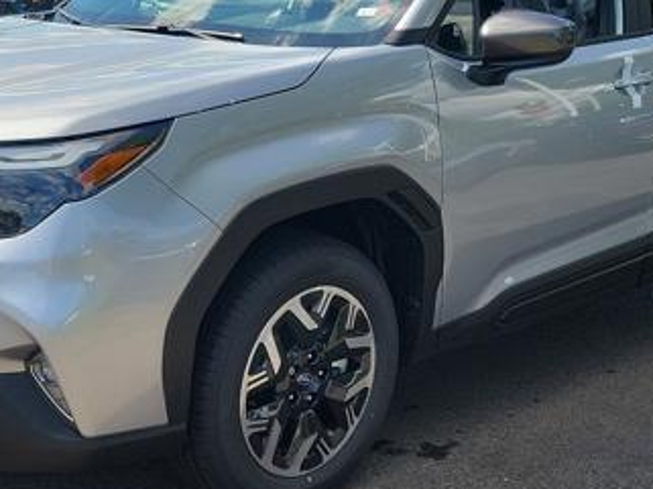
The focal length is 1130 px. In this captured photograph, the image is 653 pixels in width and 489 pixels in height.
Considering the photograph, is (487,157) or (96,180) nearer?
(96,180)

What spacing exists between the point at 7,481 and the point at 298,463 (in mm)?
905

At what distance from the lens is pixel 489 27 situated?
336cm

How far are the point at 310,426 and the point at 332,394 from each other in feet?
0.37

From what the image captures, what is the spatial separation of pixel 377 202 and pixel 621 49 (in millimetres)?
1334

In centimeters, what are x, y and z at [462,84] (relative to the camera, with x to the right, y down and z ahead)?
(41, -48, 341)

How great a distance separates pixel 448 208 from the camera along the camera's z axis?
11.2 ft

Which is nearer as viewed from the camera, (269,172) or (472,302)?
(269,172)

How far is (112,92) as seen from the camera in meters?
2.76

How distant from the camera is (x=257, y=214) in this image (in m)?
2.85

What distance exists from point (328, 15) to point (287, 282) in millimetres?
926

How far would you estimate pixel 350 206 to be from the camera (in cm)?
330

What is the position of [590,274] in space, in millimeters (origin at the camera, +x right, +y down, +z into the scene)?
(933, 101, 4075)

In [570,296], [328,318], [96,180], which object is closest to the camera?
[96,180]

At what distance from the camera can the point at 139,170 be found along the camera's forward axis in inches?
104

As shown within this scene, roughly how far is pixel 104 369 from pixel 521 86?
65.9 inches

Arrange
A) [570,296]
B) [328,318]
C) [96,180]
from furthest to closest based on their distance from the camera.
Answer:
[570,296], [328,318], [96,180]

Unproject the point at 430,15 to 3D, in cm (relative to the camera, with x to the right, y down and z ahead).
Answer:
(31, -68, 337)

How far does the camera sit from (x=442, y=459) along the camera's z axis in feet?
12.2

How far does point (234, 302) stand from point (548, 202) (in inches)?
52.0

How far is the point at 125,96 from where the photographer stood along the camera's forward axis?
2.73 m

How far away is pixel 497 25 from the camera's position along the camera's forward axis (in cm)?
336
